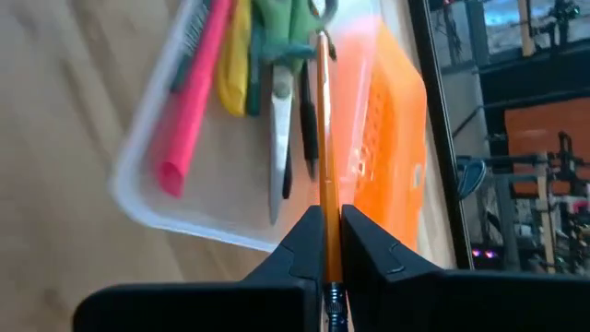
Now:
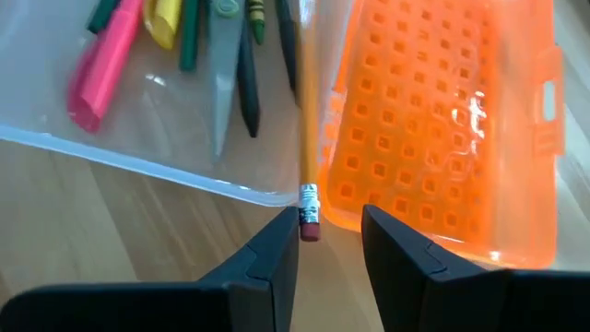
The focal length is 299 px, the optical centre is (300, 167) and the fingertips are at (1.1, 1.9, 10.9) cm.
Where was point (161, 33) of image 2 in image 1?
[236, 102]
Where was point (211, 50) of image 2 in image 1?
[272, 119]
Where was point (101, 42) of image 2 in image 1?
[183, 104]
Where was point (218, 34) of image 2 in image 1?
[277, 110]
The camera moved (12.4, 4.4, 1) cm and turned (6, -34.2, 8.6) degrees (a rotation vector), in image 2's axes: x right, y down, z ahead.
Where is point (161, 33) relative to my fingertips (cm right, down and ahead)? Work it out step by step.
Same point in image 1: (236, 102)
Lens distortion: small
Without the rotation = (236, 102) rotated by (-6, 34.2, -8.6) degrees = (413, 129)
Shift in x = 413 − 161 = 252 px
Pixels from centre = 413 − 300 = 113 px
Depth = (focal length × move right − pixels from centre × move ahead) ÷ shift = (299 × 12.4 − 113 × 1) ÷ 252 = (3707.6 − 113) ÷ 252 = 3594.6 ÷ 252 = 14.3 cm
Right of the camera = (x − centre x) × depth ÷ focal length = (161 − 300) × 14.3 ÷ 299 = -6.6 cm
Down from the camera = (y − centre y) × depth ÷ focal length = (33 − 167) × 14.3 ÷ 299 = -6.4 cm
From the fingertips = (right, down, depth) − fingertips = (-6.6, -6.4, 14.3) − (1.1, 1.9, 10.9) = (-7.7, -8.3, 3.4) cm
Would the fingertips close on that exact spot? no
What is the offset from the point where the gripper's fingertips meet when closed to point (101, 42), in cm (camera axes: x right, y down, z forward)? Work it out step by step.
Same point in image 1: (183, 104)
Lens distortion: small
Without the rotation = (183, 104) rotated by (-6, 34.2, -8.6) degrees = (363, 143)
Shift in x = 363 − 101 = 262 px
Pixels from centre = 363 − 300 = 63 px
Depth = (focal length × move right − pixels from centre × move ahead) ÷ shift = (299 × 12.4 − 63 × 1) ÷ 262 = (3707.6 − 63) ÷ 262 = 3644.6 ÷ 262 = 13.9 cm
Right of the camera ≈ -9.4 cm
Down from the camera ≈ -5.9 cm
From the fingertips = (right, down, depth) − fingertips = (-9.4, -5.9, 13.9) − (1.1, 1.9, 10.9) = (-10.5, -7.8, 3.0) cm
Would the fingertips close on that exact spot? no
